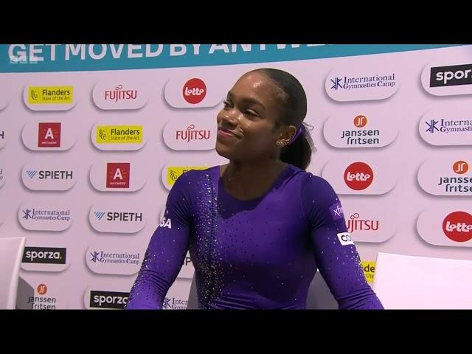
the point at [450, 119] camera distance: 1.7 metres
depth of the point at [226, 151]: 1.4 metres
the purple leotard depth (from camera): 1.4 metres
the point at [129, 251] distance to camera: 1.9 metres
the point at [299, 187] depth from viewpoint: 1.4 metres
